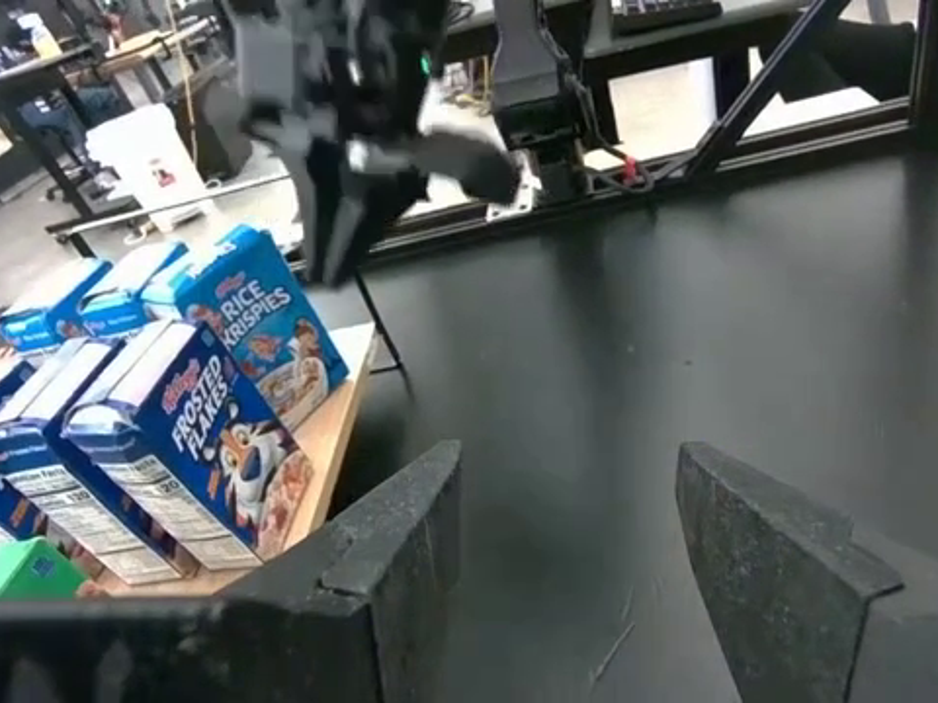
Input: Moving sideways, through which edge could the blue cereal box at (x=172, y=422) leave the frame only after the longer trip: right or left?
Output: right
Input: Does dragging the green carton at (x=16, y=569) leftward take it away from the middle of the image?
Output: yes
